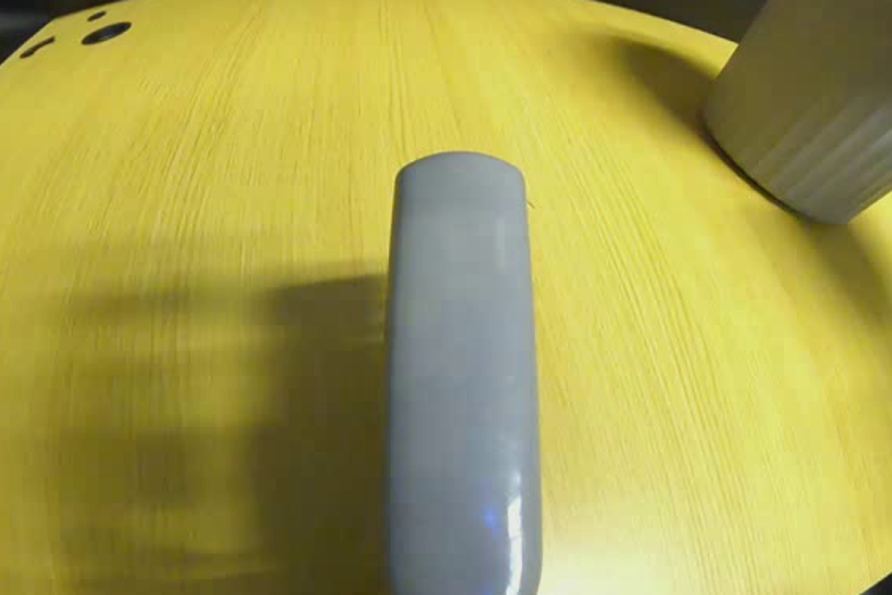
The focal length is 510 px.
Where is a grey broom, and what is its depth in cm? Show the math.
Pixel: (462, 395)
Edge pixels: (386, 543), (542, 543)
Span in the image = 542 - 386 = 156 px
Real span ≈ 3.1 cm
Depth = focal length × real span / span in the image = 510 × 3.1 / 156 = 10.1 cm
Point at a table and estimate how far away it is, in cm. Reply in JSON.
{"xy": [165, 268], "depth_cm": 20.5}
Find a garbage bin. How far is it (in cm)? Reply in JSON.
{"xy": [846, 94], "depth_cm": 19.8}
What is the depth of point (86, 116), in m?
0.23
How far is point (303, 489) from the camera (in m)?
0.18
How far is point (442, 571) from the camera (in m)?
0.09
